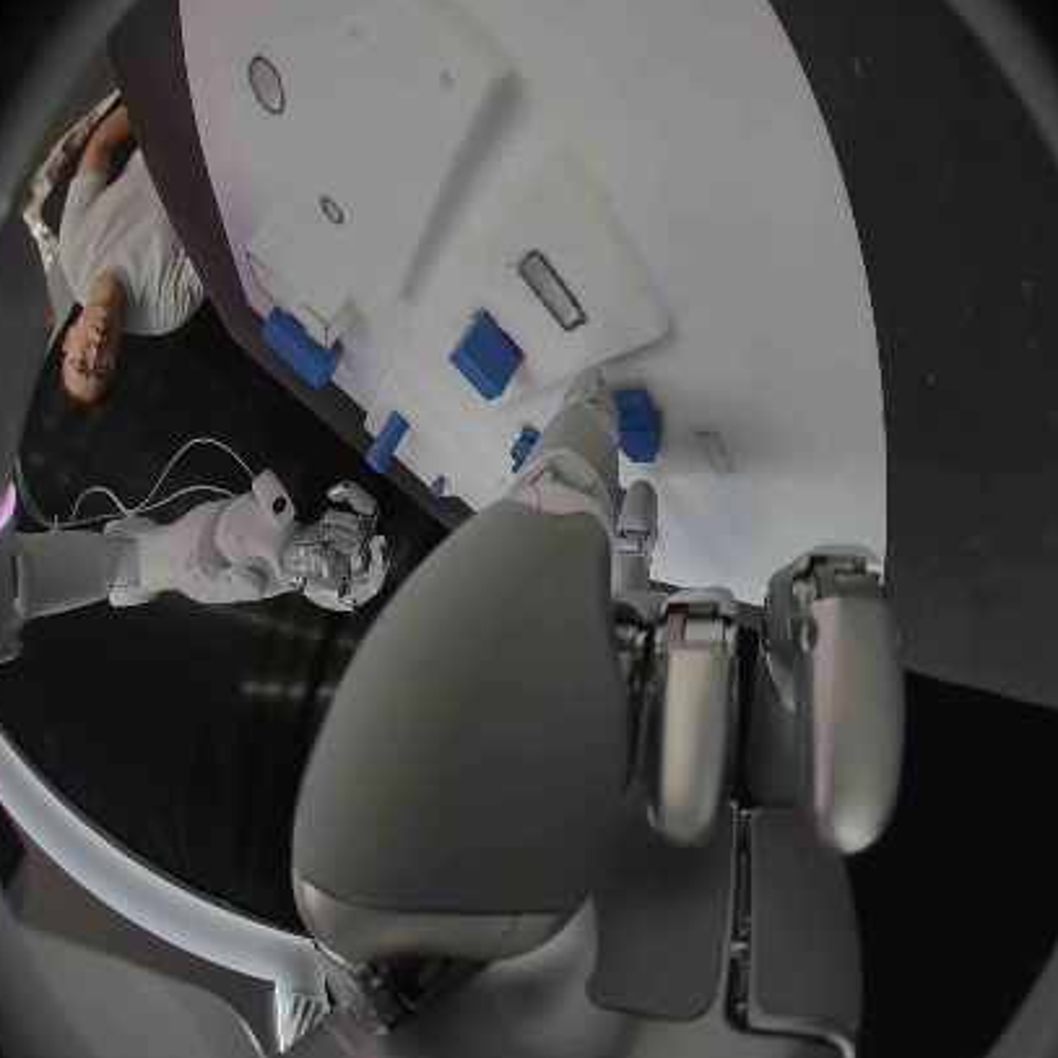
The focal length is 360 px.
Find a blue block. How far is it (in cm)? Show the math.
Position in the image: (484, 354)
Edge pixels: (465, 333), (509, 381)
Size in the image = sqrt((509 - 465)^2 + (381 - 333)^2) = 65 px
Physical size: about 2.2 cm
Distance from the camera = focal length * physical size / size in the image = 360 * 2.2 / 65 = 12.2 cm
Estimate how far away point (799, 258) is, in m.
0.06
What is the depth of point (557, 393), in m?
0.15
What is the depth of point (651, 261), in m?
0.09
